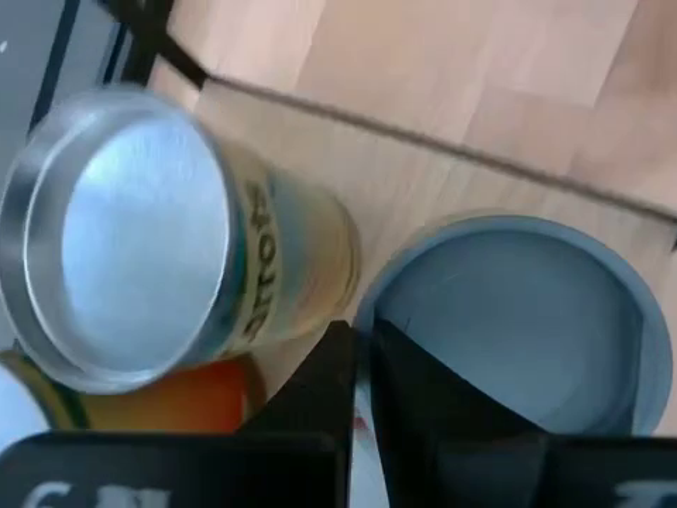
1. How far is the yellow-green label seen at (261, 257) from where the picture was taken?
108 millimeters
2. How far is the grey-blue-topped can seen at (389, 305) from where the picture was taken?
122 millimeters
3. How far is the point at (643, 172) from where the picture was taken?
196 millimeters
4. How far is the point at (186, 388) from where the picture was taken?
152 millimeters
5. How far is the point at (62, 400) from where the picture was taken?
106 millimeters
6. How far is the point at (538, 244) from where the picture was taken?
116 millimeters
